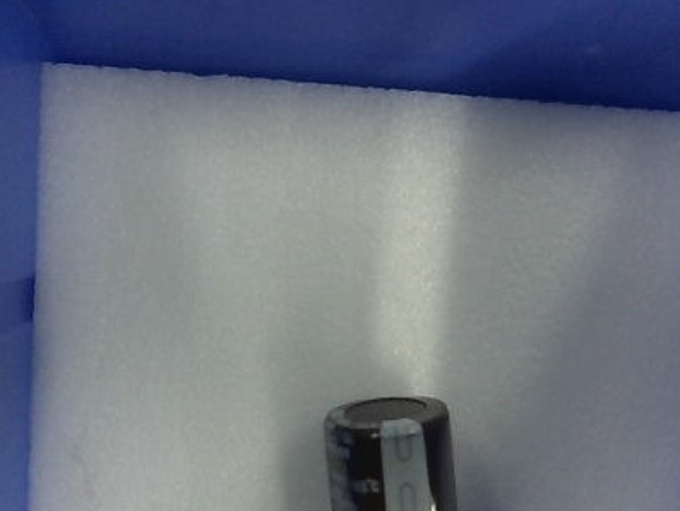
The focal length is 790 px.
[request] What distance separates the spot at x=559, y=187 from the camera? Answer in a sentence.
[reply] The distance from the camera to the spot at x=559, y=187 is 20.5 cm.
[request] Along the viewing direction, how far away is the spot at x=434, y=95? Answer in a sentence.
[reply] In this image, the depth of the spot at x=434, y=95 is roughly 20.3 cm.
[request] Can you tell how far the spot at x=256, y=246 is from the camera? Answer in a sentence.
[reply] Relative to the camera, the spot at x=256, y=246 sits at a depth of 20.4 cm.
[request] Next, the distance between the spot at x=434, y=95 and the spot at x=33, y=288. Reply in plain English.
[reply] Straight-line distance, the spot at x=434, y=95 to the spot at x=33, y=288: 11.3 cm.
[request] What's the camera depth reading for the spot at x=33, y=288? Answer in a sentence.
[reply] From the lens, the spot at x=33, y=288 is about 19.9 cm away.
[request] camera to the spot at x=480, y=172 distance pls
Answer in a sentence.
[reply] Seen from the camera, the spot at x=480, y=172 lies at a depth of 20.4 cm.
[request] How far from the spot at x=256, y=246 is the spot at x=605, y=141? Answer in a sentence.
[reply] A straight line from the spot at x=605, y=141 to the spot at x=256, y=246 would be 9.3 cm long.
